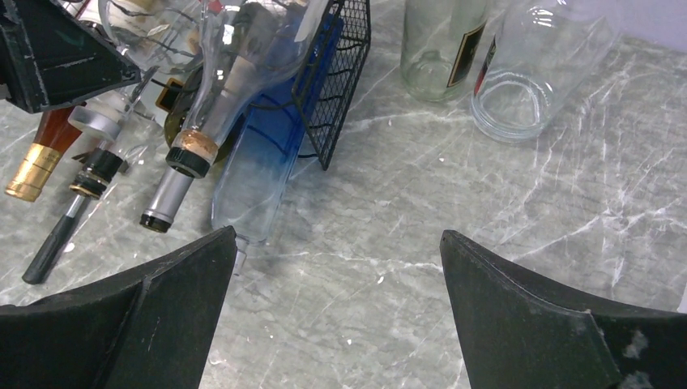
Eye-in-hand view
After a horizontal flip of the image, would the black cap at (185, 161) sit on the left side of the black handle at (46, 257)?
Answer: yes
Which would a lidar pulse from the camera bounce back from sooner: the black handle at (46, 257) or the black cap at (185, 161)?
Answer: the black cap
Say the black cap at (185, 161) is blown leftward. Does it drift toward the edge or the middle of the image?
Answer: the edge
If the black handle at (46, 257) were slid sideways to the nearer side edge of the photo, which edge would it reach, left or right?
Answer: left
